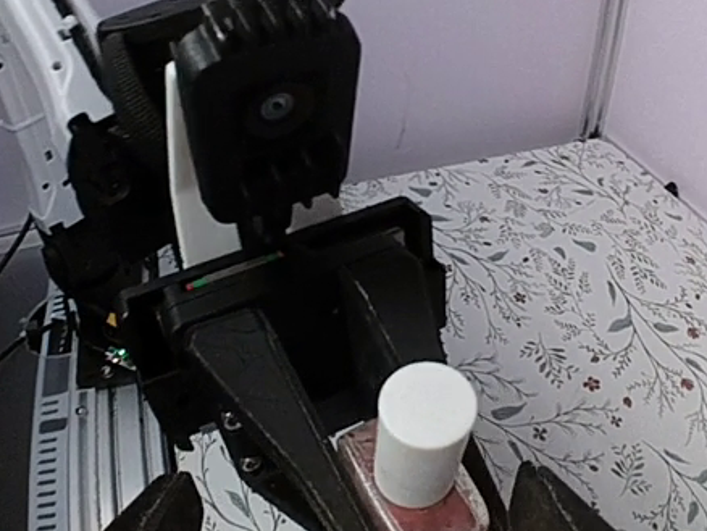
(1) What's the depth to the point at x=76, y=158? In mm, please.
Solution: 248 millimetres
(2) Which one's nearer, the point at x=396, y=212 or the point at x=497, y=57?
Solution: the point at x=396, y=212
(3) Is the gap between the camera and the point at x=631, y=29 smaller than 2000 millimetres?
Solution: yes
(4) Which one is more distant from the lens: the point at x=196, y=312 or the point at x=581, y=452?
Solution: the point at x=581, y=452
(5) depth from camera for the point at x=110, y=0
In mm, please.
Solution: 541 millimetres
